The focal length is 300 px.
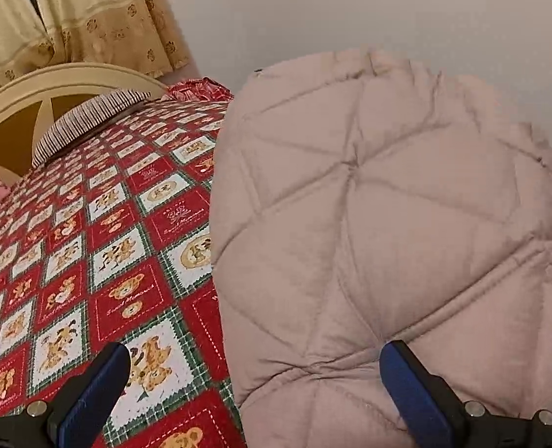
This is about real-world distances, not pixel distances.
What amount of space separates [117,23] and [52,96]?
549 millimetres

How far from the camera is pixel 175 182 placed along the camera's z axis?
441 millimetres

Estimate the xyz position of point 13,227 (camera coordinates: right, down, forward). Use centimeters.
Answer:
(-67.9, -1.2, 56.6)

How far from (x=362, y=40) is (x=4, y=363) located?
1.535m

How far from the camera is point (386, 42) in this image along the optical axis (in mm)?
1053

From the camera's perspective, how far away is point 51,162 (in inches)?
42.71

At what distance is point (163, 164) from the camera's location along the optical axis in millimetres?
521

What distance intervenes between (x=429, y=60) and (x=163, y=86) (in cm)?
138.2

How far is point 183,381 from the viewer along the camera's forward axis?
0.586ft

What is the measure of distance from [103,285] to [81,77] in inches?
61.79

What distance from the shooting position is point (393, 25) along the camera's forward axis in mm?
961

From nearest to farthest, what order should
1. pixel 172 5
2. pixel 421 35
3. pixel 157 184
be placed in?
pixel 157 184 → pixel 421 35 → pixel 172 5

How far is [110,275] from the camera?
296 millimetres

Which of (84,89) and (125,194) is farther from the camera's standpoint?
(84,89)

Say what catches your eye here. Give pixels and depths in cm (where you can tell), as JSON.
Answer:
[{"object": "red teddy-bear bedspread", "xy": [64, 291], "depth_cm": 29.4}, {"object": "striped pillow", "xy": [88, 124], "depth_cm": 111.7}, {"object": "round cream headboard", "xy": [5, 124]}]

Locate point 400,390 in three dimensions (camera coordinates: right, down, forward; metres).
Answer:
(0.043, 0.053, 0.083)

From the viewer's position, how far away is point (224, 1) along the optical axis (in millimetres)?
1548

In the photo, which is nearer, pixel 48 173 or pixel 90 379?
pixel 90 379
